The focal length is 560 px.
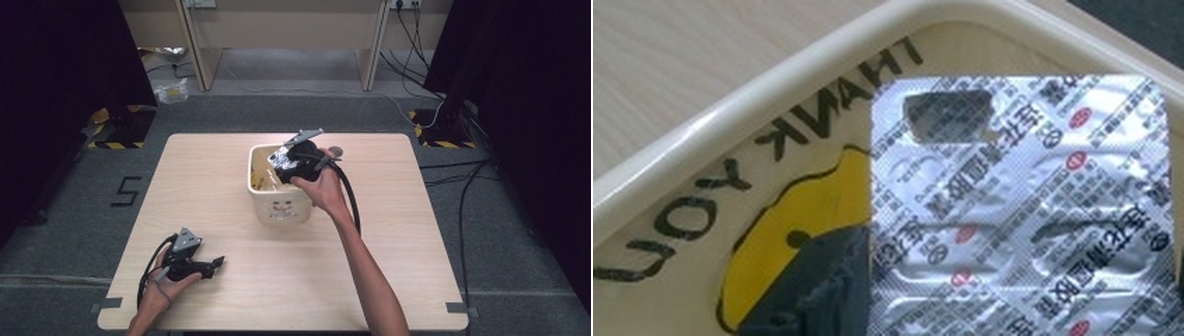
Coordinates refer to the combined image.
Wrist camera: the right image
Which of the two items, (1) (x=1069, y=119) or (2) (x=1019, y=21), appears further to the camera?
(2) (x=1019, y=21)

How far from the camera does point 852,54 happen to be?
16.7 centimetres

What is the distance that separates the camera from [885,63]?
0.589 ft

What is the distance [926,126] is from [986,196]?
15 mm

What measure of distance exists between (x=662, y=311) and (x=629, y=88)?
0.248 metres

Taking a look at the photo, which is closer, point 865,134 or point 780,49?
point 865,134

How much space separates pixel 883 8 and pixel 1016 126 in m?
0.092

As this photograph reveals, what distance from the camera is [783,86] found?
15.6 cm

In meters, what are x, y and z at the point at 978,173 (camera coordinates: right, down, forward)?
(0.015, 0.001, 0.089)

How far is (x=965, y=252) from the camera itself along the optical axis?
0.087 m

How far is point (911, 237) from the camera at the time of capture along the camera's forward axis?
0.089 meters

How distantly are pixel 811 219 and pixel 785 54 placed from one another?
0.702ft

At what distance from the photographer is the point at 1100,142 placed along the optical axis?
87 mm

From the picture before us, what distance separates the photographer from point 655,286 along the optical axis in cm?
15.4

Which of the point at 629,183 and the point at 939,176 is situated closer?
the point at 939,176

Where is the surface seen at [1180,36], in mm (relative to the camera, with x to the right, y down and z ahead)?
(720, -326, 1315)

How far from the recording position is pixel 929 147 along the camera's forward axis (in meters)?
0.092
